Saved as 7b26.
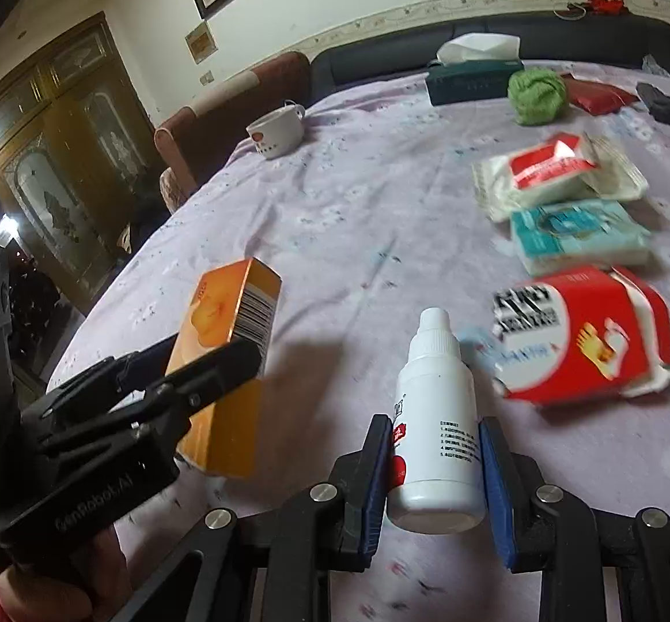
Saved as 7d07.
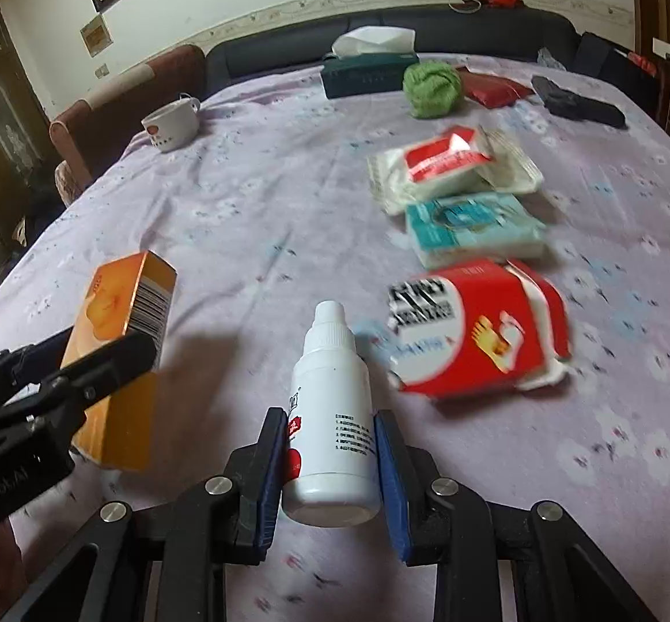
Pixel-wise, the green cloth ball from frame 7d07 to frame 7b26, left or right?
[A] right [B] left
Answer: A
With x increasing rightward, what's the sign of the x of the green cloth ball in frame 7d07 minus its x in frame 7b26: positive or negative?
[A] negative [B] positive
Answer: A
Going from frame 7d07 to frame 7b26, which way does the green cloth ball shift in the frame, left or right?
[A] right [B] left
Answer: A
